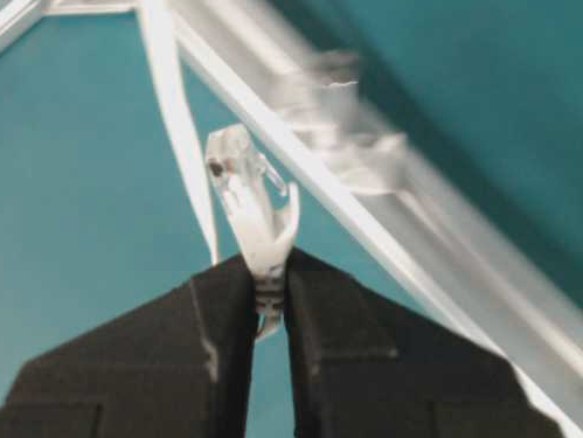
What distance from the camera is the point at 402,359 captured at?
89mm

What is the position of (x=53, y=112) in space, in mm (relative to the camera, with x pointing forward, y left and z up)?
(313, 98, 44)

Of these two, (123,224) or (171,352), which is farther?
(123,224)

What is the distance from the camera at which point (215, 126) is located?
30.3cm

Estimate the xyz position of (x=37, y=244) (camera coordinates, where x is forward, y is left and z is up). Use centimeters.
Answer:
(29.9, 10.0, -1.0)

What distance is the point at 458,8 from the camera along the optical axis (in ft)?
1.012

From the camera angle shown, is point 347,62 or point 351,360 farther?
point 347,62

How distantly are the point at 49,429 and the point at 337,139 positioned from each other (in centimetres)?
20.2

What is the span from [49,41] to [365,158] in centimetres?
15.1

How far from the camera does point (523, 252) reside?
0.280m

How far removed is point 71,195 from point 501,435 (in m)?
0.255

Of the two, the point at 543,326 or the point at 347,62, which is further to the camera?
the point at 543,326

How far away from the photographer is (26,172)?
1.008 feet

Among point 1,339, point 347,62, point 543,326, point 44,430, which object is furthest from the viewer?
point 1,339

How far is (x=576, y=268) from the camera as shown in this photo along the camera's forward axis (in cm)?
27.7

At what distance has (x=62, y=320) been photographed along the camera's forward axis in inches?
11.43

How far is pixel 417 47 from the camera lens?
0.306m

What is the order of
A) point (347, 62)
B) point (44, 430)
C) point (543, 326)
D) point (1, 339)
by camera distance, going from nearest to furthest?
point (44, 430)
point (347, 62)
point (543, 326)
point (1, 339)

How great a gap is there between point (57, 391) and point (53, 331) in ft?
0.732

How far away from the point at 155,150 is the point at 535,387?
0.167 metres

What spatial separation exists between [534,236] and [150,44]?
0.170m

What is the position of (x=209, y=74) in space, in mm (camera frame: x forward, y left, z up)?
(300, 32, 57)

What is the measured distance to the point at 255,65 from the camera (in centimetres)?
28.1
